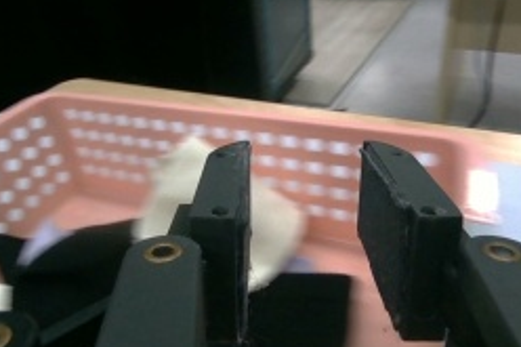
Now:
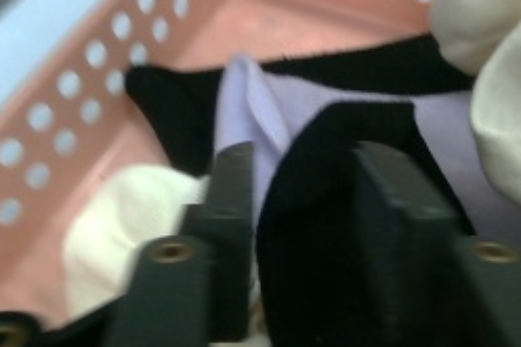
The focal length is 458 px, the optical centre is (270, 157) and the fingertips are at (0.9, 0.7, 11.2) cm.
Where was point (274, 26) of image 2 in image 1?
[96, 212]
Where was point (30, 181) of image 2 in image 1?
out of view
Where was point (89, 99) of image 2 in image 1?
out of view
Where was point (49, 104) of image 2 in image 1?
out of view
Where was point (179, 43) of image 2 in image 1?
[30, 223]
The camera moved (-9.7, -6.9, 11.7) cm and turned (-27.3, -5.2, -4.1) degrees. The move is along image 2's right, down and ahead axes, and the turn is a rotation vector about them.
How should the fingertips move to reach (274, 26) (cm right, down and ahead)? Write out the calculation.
Match in image 1: (96, 212)
Lens distortion: small
Without the rotation = (96, 212) rotated by (27.3, 5.2, 4.1) degrees = (138, -24)
Shift in x = 138 - 274 = -136 px
Pixels from centre = 138 - 270 = -132 px
Depth = (focal length * move right - pixels from centre * move ahead) / shift = (458 * (-9.7) - (-132) * 11.7) / (-136) = (-4442.6 - (-1544.4)) / (-136) = -2898.2 / (-136) = 21.3 cm
Right of the camera = (x - centre x) * depth / focal length = (274 - 270) * 21.3 / 458 = 0.2 cm
Down from the camera = (y - centre y) * depth / focal length = (26 - 157) * 21.3 / 458 = -6.1 cm
From the fingertips = (right, down, depth) - fingertips = (0.2, -6.1, 21.3) - (0.9, 0.7, 11.2) = (-0.7, -6.8, 10.1) cm
Between the fingers? no
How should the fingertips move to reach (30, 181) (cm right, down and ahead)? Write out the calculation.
Match in image 1: out of view, so can't triangulate
Depth: about 15.6 cm
Right of the camera = (x - centre x) * depth / focal length = (30 - 270) * 15.6 / 458 = -8.2 cm
Down from the camera = (y - centre y) * depth / focal length = (181 - 157) * 15.6 / 458 = 0.8 cm
From the fingertips = (right, down, depth) - fingertips = (-8.2, 0.8, 15.6) - (0.9, 0.7, 11.2) = (-9.1, 0.1, 4.4) cm
Between the fingers? no
